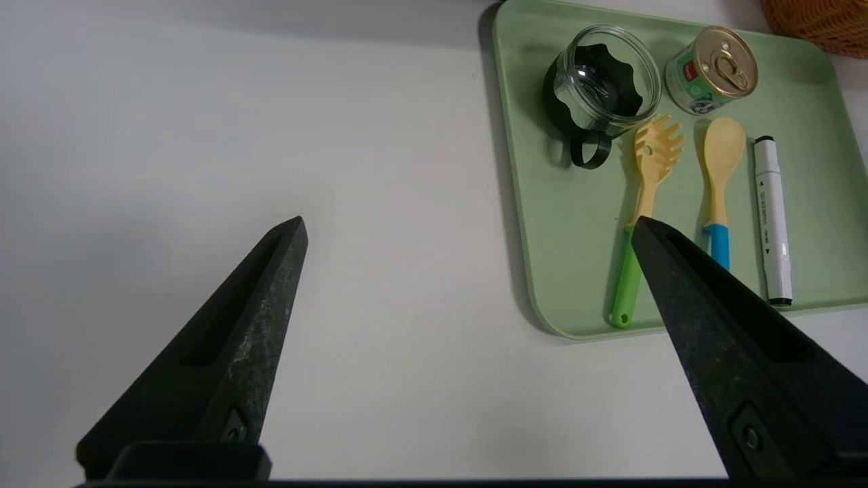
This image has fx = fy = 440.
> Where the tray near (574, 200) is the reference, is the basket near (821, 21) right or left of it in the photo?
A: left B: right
B
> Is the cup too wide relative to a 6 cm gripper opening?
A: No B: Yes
B
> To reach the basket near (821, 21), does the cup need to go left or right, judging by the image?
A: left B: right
B
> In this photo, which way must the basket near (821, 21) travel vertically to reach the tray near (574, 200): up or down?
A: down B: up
A
